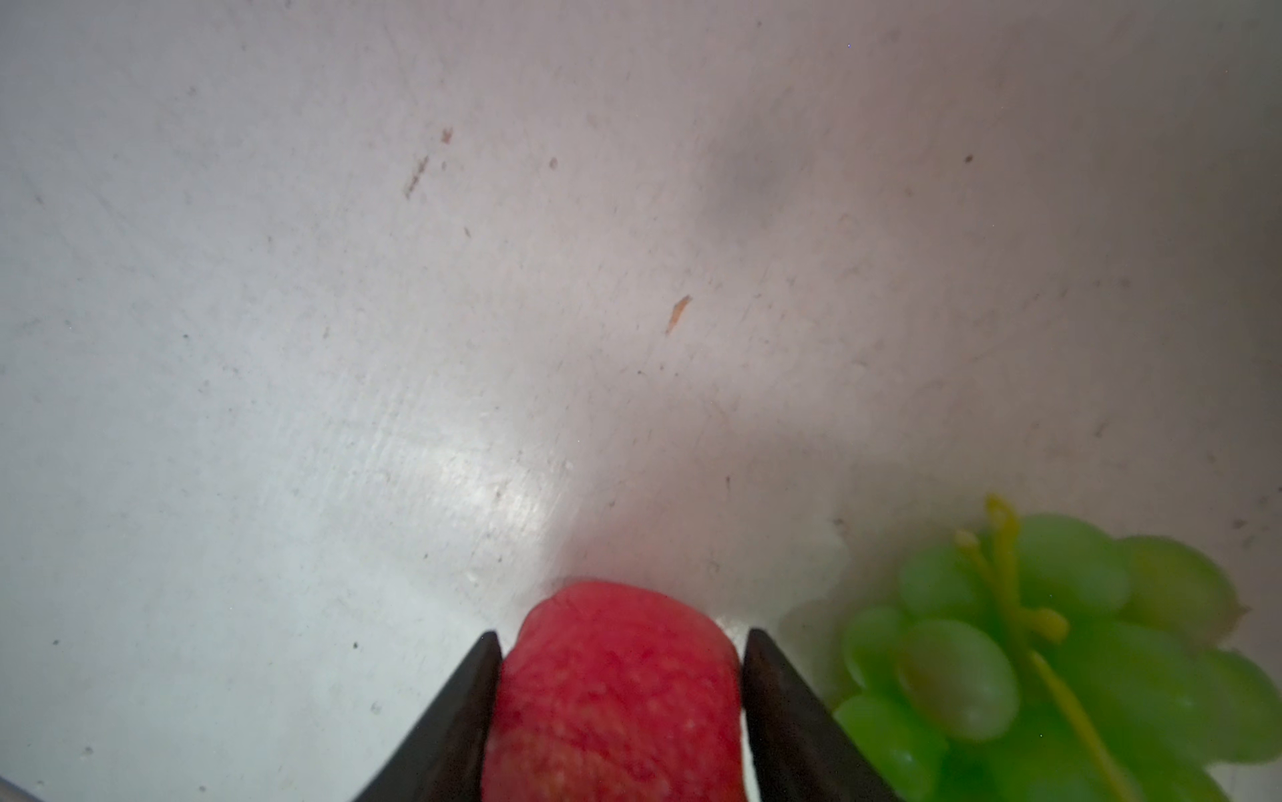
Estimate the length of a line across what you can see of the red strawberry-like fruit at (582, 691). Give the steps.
Real size ≈ 4.4 cm
Edges: (497, 691), (738, 691)
Apparent size = 738 - 497 = 241 px
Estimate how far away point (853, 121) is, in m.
0.097
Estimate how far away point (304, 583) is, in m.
0.122
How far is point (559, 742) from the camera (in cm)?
7.2
